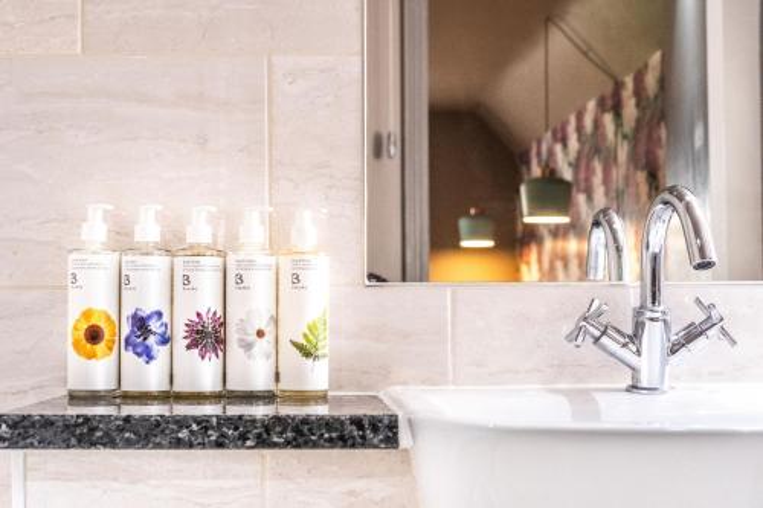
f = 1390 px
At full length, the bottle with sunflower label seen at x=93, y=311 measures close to 0.20 metres.
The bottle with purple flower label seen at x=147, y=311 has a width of 0.05 metres.
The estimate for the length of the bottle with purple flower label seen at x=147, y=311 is 0.20 metres.
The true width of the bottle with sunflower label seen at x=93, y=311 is 0.05 metres.
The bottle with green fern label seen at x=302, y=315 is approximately 0.05 metres in width.
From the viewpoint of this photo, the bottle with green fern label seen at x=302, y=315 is 1.45 metres away.
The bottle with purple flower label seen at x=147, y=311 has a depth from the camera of 1.45 metres.
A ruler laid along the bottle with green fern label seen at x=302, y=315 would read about 0.20 metres.
